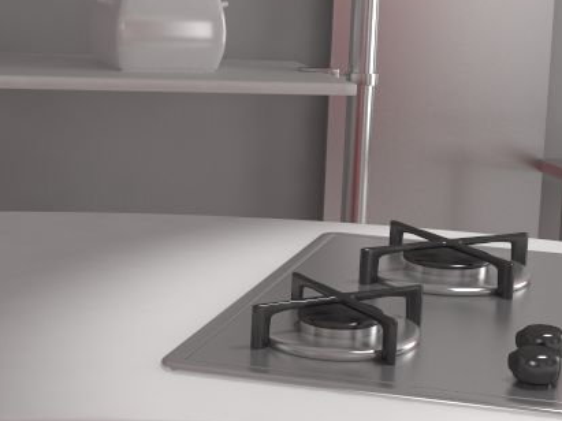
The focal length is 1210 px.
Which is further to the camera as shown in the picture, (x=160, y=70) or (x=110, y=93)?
(x=110, y=93)

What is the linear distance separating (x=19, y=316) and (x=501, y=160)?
2324 millimetres

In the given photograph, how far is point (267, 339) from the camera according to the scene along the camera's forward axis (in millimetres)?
882

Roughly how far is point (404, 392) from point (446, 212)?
2369mm

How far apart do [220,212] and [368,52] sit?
0.61 metres

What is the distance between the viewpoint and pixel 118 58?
2.50 meters

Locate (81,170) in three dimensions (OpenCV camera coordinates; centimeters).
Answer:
(-47, -10, 297)

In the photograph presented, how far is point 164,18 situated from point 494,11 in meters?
0.96

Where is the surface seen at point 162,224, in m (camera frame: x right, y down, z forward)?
(-0.12, 0.01, 1.30)

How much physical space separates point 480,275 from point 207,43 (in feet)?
5.14

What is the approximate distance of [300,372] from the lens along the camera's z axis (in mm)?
833

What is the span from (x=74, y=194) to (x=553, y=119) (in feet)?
4.16

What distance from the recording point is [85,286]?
1.05 meters

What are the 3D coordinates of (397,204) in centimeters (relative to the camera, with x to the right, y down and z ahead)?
(30, -2, 310)

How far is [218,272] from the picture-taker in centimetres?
111

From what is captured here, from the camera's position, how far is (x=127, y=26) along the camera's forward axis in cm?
248

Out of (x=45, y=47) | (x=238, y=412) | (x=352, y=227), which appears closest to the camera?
(x=238, y=412)

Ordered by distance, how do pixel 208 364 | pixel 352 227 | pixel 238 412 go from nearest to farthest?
pixel 238 412 → pixel 208 364 → pixel 352 227

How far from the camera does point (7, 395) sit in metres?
0.79

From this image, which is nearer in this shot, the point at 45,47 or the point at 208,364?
the point at 208,364

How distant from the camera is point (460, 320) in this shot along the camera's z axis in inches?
37.9

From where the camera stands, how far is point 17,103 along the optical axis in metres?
2.91

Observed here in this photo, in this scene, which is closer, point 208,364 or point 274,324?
point 208,364
